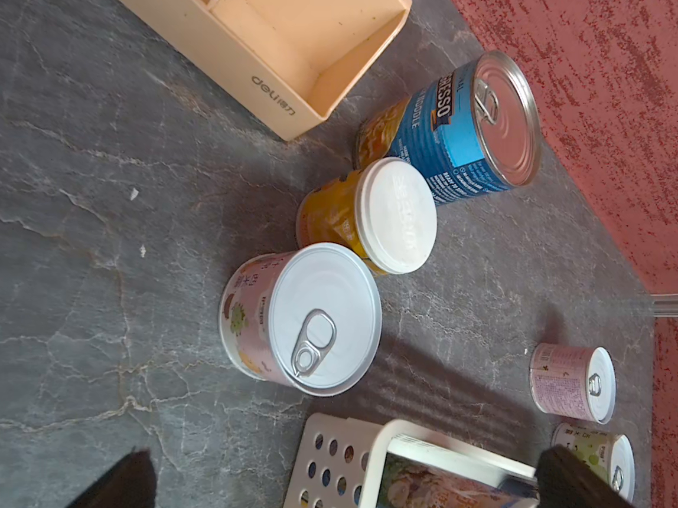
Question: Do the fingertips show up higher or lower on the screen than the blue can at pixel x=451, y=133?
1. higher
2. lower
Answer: 2. lower

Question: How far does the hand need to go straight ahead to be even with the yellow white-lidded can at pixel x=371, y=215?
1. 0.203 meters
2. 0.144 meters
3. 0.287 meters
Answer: 2. 0.144 meters

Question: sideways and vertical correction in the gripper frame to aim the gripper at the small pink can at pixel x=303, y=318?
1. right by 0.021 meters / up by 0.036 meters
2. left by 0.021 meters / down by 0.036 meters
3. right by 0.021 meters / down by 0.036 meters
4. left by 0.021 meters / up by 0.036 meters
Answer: 2. left by 0.021 meters / down by 0.036 meters

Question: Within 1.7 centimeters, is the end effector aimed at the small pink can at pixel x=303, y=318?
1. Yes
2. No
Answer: 2. No

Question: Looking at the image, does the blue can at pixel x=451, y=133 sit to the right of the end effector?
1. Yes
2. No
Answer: 1. Yes

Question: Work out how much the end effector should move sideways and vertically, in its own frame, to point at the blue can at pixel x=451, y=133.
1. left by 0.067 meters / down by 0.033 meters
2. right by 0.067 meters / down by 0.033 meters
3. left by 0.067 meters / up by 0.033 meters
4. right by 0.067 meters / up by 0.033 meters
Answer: 4. right by 0.067 meters / up by 0.033 meters

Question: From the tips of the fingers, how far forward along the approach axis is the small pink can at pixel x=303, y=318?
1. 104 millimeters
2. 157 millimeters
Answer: 1. 104 millimeters

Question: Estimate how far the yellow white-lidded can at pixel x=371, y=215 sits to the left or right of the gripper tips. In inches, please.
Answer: Right by 0.6 inches.

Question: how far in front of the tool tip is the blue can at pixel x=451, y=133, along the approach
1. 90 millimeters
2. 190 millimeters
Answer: 2. 190 millimeters

